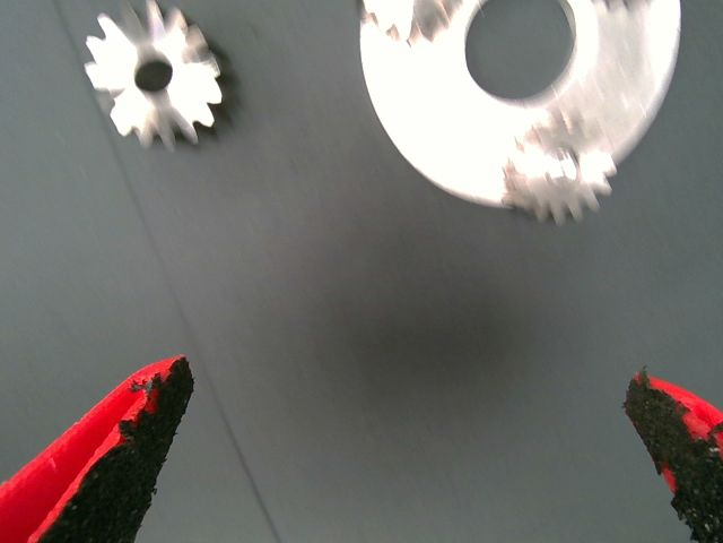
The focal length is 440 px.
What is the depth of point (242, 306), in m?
0.230
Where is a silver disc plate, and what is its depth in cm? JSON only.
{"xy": [446, 158], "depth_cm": 21.1}
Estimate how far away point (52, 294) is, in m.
0.225
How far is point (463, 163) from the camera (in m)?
0.211
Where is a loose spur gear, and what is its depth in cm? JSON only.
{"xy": [154, 77], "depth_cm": 17.4}
